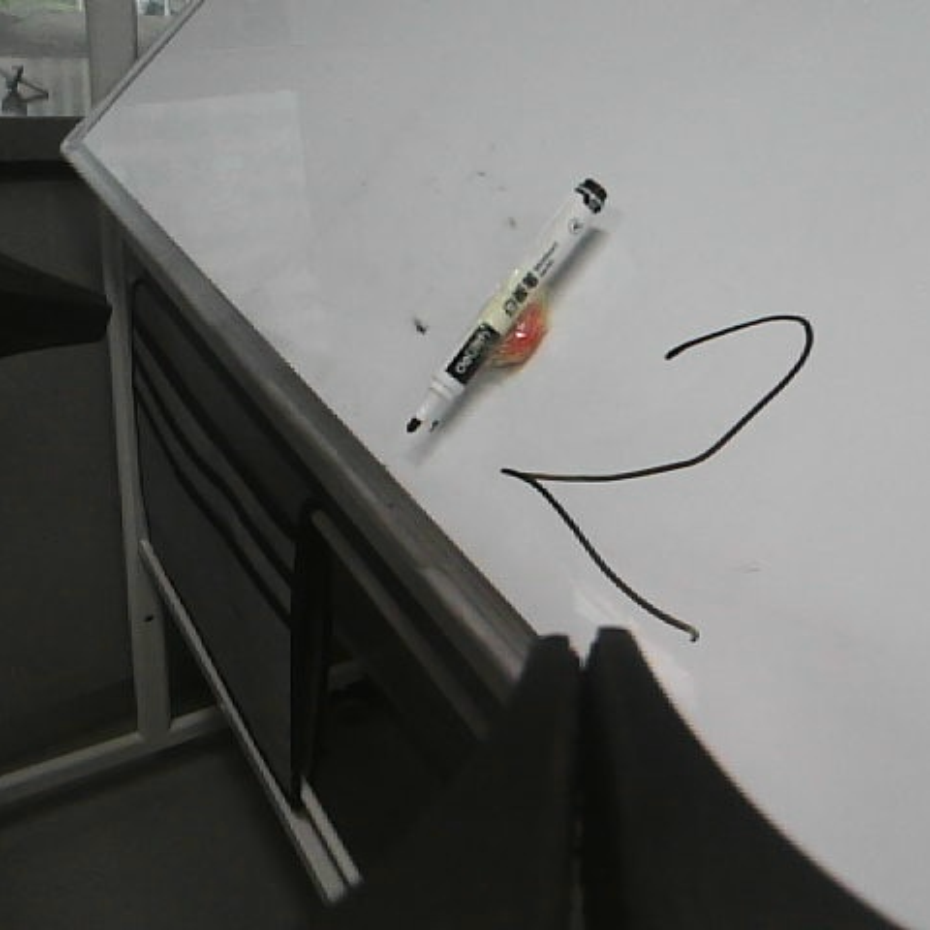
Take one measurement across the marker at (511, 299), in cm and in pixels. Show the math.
Real size ≈ 13.4 cm
Edge pixels: (410, 430), (599, 187)
Size in pixels = sqrt((599 - 410)^2 + (430 - 187)^2) = 308 px
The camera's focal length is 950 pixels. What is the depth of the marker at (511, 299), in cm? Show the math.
Depth = focal length * real size / size in pixels = 950 * 13.4 / 308 = 41.3 cm
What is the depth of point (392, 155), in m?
0.548
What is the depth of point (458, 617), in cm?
37.0
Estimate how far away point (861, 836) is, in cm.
27.3
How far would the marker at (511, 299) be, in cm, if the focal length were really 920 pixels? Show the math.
Depth = focal length * real size / size in pixels = 920 * 13.4 / 308 = 40.0 cm
